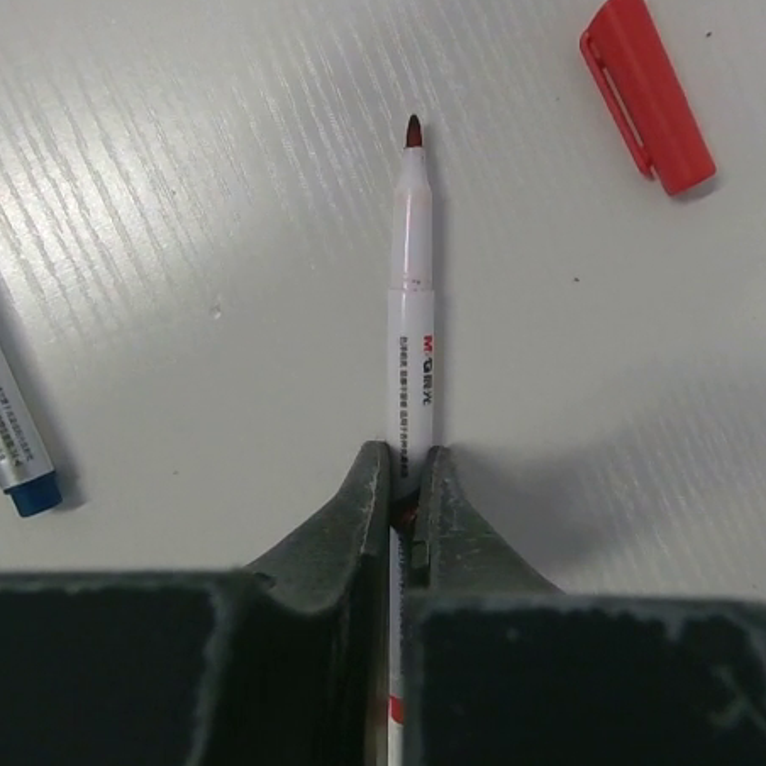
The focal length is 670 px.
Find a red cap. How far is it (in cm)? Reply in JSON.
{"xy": [622, 48], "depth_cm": 13.0}
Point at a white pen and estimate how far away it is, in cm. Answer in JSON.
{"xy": [412, 387], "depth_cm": 14.4}
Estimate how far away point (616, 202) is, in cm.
14.3
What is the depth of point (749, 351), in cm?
14.8
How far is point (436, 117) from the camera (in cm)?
13.9
